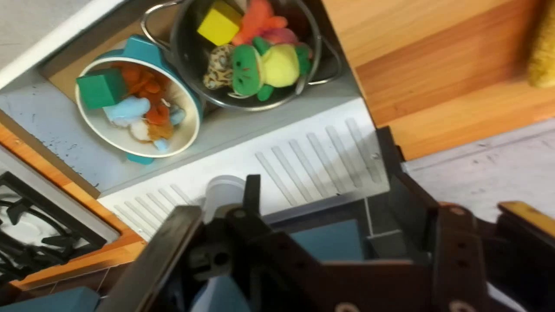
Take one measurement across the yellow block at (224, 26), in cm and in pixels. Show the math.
Real size ~ 3.1 cm
Edge pixels: (206, 14), (235, 34)
Size in the image = sqrt((235 - 206)**2 + (34 - 14)**2) = 35 px
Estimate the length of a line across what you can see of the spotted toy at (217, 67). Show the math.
Real size ~ 4.0 cm
Edge pixels: (216, 89), (219, 46)
Size in the image = sqrt((219 - 216)**2 + (89 - 46)**2) = 43 px
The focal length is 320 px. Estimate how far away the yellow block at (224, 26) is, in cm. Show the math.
Distance from the camera = focal length * real size / size in the image = 320 * 3.1 / 35 = 28.3 cm
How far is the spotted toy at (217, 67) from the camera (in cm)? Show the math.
Distance from the camera = focal length * real size / size in the image = 320 * 4.0 / 43 = 29.8 cm
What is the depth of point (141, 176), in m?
0.38
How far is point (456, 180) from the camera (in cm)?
25.6
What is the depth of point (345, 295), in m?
0.07
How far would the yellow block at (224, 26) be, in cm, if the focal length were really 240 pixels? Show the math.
Distance from the camera = focal length * real size / size in the image = 240 * 3.1 / 35 = 21.3 cm
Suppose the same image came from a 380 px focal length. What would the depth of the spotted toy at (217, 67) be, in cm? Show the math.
Distance from the camera = focal length * real size / size in the image = 380 * 4.0 / 43 = 35.3 cm
